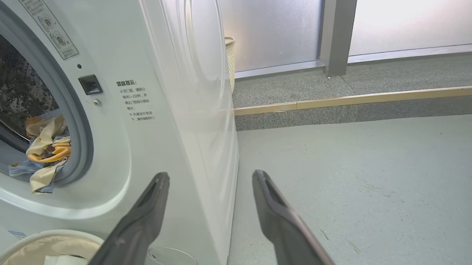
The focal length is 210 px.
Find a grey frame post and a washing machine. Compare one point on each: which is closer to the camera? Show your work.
Grey frame post: pixel (337, 59), depth ≈ 93.1 cm
Washing machine: pixel (109, 59), depth ≈ 20.5 cm
Compare the depths: 20.5 < 93.1
Answer: washing machine
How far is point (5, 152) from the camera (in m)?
0.401
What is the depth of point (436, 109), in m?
0.773
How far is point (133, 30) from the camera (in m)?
0.186
